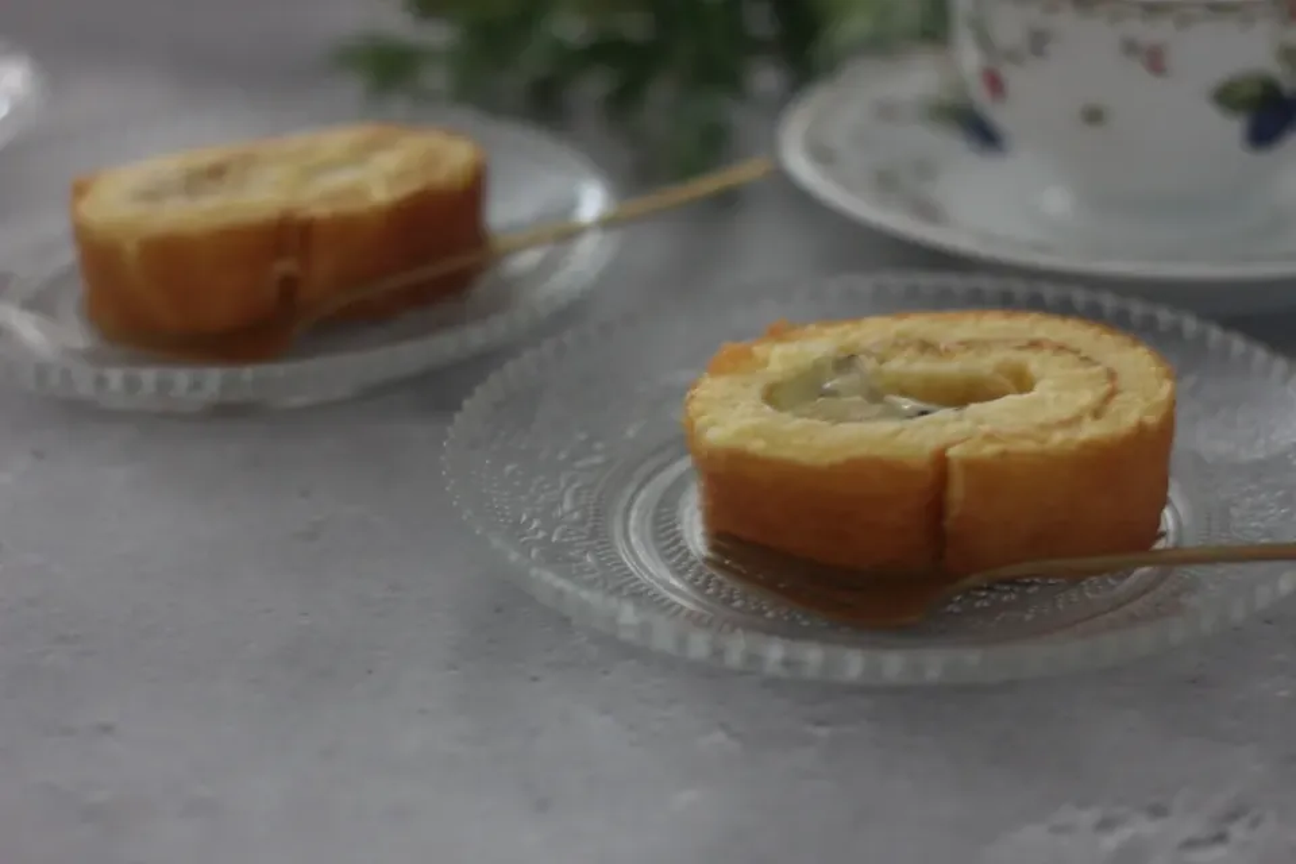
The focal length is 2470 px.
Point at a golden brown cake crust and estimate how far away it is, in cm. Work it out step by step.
Position in the image: (940, 461)
Edges: (693, 452), (1171, 436)
Size in pixels = √((1171 − 693)² + (452 − 436)²) = 478 px
Physical size ≈ 8.3 cm
Depth = focal length × physical size ÷ size in pixels = 2470 × 8.3 ÷ 478 = 42.9 cm
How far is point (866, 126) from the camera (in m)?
0.602
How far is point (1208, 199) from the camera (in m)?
0.547
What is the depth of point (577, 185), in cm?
59.0
